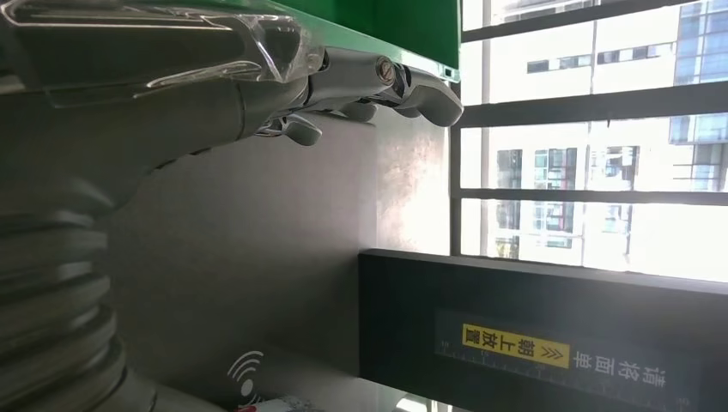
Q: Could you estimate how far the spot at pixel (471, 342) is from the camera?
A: 35.2 cm
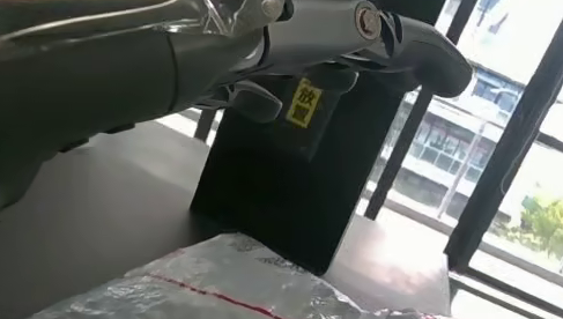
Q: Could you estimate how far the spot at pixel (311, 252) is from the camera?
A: 45.1 cm
